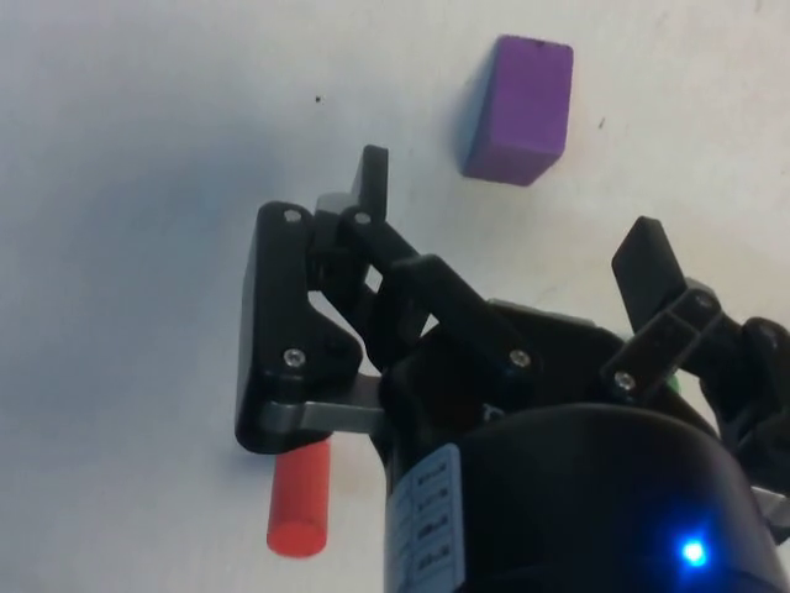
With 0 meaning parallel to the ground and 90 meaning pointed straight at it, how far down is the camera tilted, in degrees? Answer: 55
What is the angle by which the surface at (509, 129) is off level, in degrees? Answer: 41
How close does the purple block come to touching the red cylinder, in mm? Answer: 167
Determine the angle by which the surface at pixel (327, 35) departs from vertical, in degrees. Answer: 90
